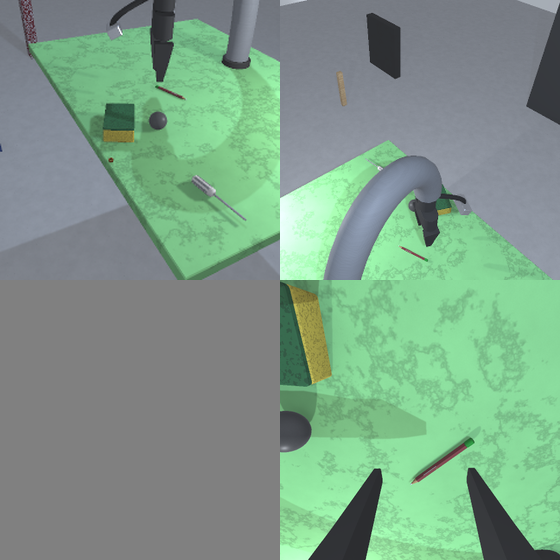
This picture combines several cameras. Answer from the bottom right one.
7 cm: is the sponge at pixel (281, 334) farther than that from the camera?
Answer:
yep
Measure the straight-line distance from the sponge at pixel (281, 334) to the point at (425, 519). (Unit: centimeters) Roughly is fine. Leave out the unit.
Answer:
28
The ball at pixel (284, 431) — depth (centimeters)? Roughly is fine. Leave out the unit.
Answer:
16
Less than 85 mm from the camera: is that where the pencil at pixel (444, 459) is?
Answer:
nope
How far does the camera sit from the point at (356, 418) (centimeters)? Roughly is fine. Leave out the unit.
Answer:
20
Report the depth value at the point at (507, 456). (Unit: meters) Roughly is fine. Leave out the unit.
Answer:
0.21
